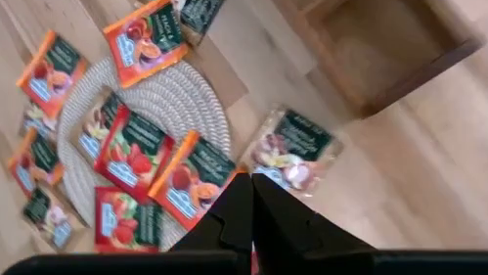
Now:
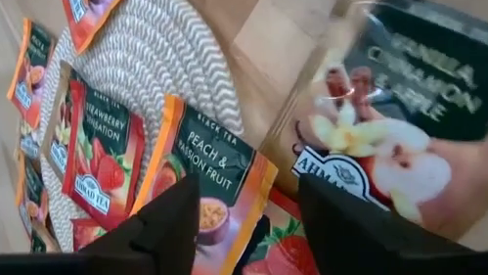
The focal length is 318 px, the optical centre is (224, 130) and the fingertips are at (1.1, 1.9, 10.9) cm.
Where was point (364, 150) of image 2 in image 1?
[281, 165]
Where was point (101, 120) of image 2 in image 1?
[141, 134]
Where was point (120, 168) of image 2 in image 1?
[150, 162]
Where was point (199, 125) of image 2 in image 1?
[207, 149]
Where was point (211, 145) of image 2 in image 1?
[214, 159]
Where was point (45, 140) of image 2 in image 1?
[72, 130]
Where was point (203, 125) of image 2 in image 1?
[210, 149]
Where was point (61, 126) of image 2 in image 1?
[94, 126]
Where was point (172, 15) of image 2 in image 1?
[201, 92]
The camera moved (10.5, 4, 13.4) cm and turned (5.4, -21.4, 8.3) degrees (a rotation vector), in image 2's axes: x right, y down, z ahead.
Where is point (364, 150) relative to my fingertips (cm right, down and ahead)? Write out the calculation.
Same point in image 1: (281, 165)
Lens distortion: small
With the camera's turn undone = (281, 165) rotated by (-5.4, 21.4, -8.3) degrees = (429, 184)
Disparity in x = 429 - 364 = 65 px
Pixels from centre = 429 - 224 = 205 px
Depth = (focal length · move right - pixels from centre · move ahead) / disparity = (318 · 10.5 - 205 · 13.4) / 65 = (3339 - 2747) / 65 = 592 / 65 = 9.1 cm
Right of the camera = (x - centre x) · depth / focal length = (364 - 224) · 9.1 / 318 = 4.0 cm
Down from the camera = (y - centre y) · depth / focal length = (150 - 130) · 9.1 / 318 = 0.6 cm
From the fingertips = (right, down, depth) - fingertips = (4.0, 0.6, 9.1) - (1.1, 1.9, 10.9) = (2.9, -1.3, -1.8) cm
Would closing now pinch that exact spot? no
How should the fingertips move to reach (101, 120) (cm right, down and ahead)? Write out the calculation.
Same point in image 1: (141, 134)
Lens distortion: small
With the camera's turn undone = (141, 134) rotated by (-5.4, 21.4, -8.3) degrees = (265, 167)
Disparity in x = 265 - 101 = 164 px
Pixels from centre = 265 - 224 = 41 px
Depth = (focal length · move right - pixels from centre · move ahead) / disparity = (318 · 10.5 - 41 · 13.4) / 164 = (3339 - 549.4) / 164 = 2789.6 / 164 = 17.0 cm
Right of the camera = (x - centre x) · depth / focal length = (101 - 224) · 17.0 / 318 = -6.6 cm
Down from the camera = (y - centre y) · depth / focal length = (120 - 130) · 17.0 / 318 = -0.5 cm
From the fingertips = (right, down, depth) - fingertips = (-6.6, -0.5, 17.0) - (1.1, 1.9, 10.9) = (-7.7, -2.4, 6.1) cm
Would closing now pinch that exact spot? no
